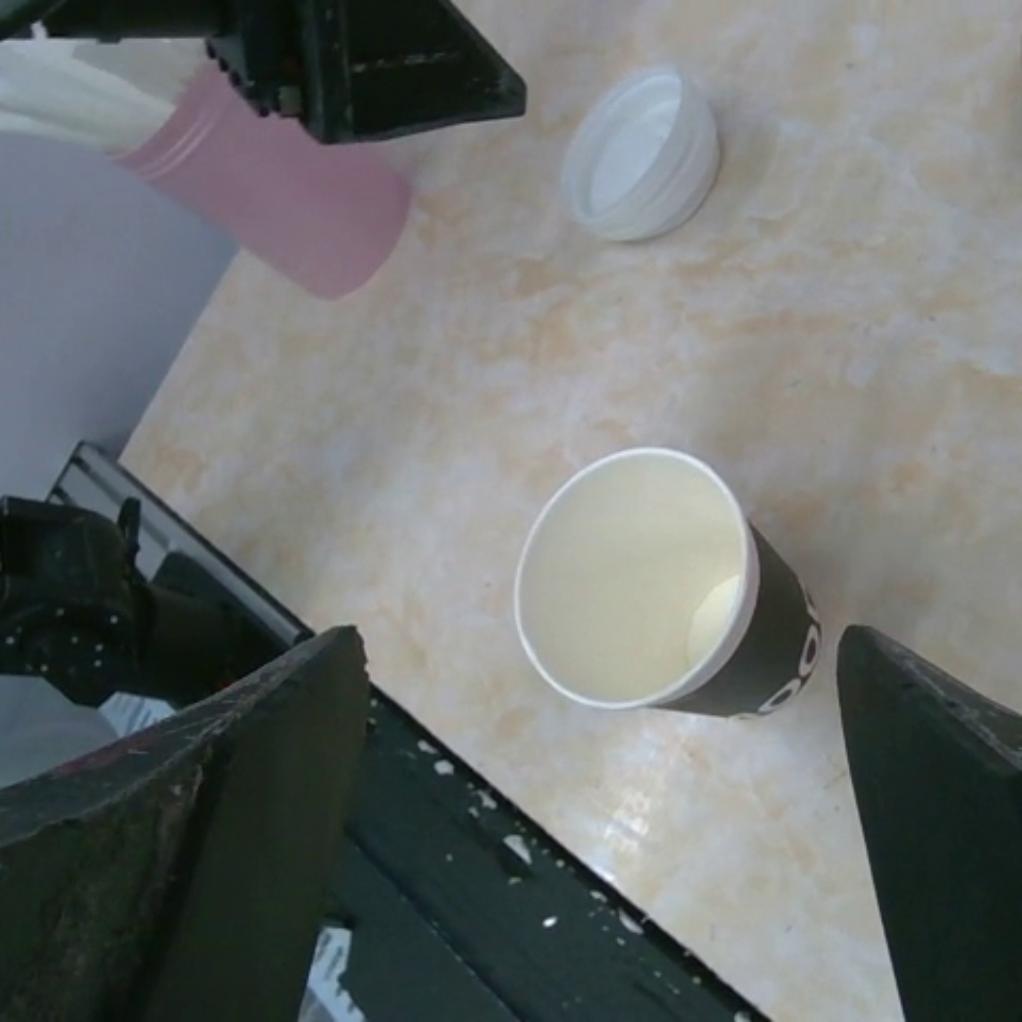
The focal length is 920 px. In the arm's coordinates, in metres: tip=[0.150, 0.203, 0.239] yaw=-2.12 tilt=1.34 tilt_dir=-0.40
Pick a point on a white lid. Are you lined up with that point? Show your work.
White lid: at (641, 160)
Going straight down, the gripper lands at: (942, 808)
Gap right in the image ≈ -0.105 m
Gap up in the image ≈ 0.339 m
Image right, in the arm's axes = (cos(yaw), sin(yaw)) = (cos(-2.12), sin(-2.12)) = (-0.522, -0.853)
Image up, in the arm's axes = (-sin(yaw), cos(yaw)) = (0.853, -0.522)
Move = gap right × image right + gap up × image up = -0.105 × (-0.522, -0.853) + 0.339 × (0.853, -0.522) = (0.344, -0.087) m
Goal = tip + move = (0.150, 0.203) + (0.344, -0.087) = (0.494, 0.116) m
Length of the move = √(0.344² + (-0.087)²) = 0.355 m
Lined up (within 0.02 m)? 0.355 ≥ 0.02, so no
